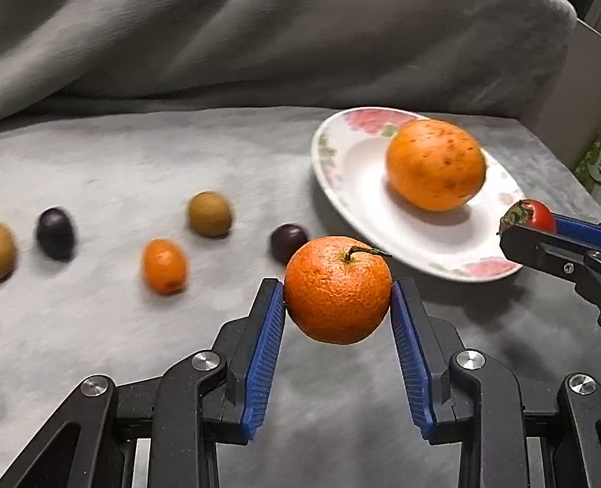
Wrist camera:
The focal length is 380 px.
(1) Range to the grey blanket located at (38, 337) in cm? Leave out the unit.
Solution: 15.0
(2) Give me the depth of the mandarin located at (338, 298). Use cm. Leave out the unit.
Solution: 11.2
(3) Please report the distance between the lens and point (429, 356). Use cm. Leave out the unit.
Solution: 8.3
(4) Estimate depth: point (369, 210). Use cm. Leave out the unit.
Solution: 25.4
